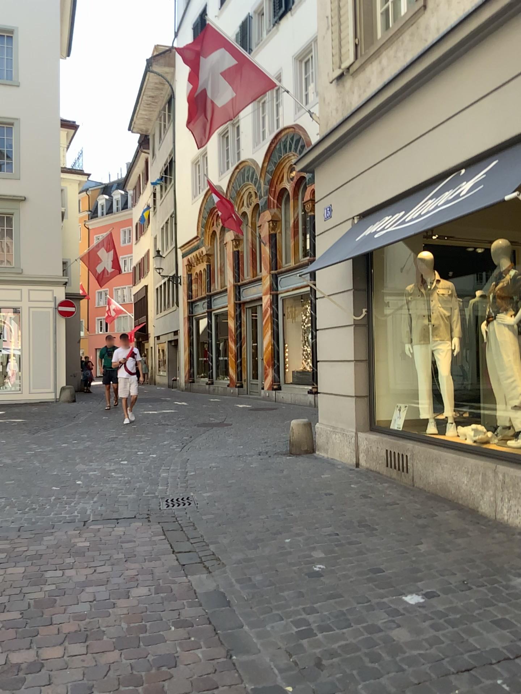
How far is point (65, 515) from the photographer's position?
4742 mm

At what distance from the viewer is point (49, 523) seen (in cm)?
454

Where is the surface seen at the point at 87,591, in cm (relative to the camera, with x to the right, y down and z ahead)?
(-98, 139, 325)

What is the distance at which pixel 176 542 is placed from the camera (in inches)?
161

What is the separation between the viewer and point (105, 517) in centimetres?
464

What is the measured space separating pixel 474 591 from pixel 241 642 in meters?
1.32

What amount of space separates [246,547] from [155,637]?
1287 mm

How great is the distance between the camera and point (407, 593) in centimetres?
314

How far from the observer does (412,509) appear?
4684mm

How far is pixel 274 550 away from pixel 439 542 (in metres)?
1.12

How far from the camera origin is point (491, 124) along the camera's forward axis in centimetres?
452

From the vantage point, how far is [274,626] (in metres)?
2.87

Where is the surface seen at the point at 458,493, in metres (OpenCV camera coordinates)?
(1.64, 1.23, 4.80)

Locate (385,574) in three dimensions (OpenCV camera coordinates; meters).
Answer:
(0.73, 1.36, 3.41)

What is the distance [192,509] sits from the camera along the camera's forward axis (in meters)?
4.87
